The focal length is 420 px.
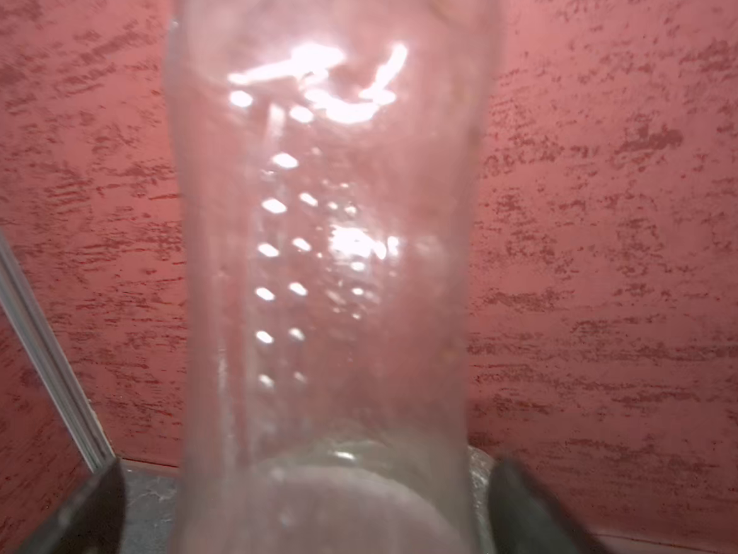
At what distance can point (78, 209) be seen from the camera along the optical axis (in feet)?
1.718

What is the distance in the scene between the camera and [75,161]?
0.485 meters

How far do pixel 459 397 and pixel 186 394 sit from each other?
16.40 inches

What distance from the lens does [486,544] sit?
0.733 feet

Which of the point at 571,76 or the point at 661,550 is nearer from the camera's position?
the point at 571,76

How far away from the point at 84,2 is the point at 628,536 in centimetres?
85.1

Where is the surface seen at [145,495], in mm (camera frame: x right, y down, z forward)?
(-388, 351, 708)

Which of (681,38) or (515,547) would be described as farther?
(681,38)

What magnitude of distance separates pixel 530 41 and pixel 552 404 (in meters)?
0.361

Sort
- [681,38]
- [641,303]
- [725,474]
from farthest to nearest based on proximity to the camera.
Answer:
[725,474] > [641,303] > [681,38]

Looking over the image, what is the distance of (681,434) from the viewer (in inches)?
20.41

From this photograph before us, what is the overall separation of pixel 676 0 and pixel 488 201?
0.184 m

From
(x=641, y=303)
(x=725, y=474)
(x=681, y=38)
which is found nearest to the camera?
(x=681, y=38)

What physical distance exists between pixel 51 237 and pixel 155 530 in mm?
455

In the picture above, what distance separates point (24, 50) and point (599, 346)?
704mm

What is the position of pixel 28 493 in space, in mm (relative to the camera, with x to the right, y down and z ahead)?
(-572, 341, 658)

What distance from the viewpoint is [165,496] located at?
702 millimetres

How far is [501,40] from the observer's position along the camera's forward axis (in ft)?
1.160

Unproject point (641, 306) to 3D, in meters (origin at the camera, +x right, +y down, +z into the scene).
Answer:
(0.250, 0.023, 0.453)

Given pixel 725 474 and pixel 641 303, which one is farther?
pixel 725 474

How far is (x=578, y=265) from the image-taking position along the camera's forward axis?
1.448 feet

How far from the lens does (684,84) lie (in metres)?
0.357

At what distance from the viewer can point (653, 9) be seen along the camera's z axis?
33.4 centimetres
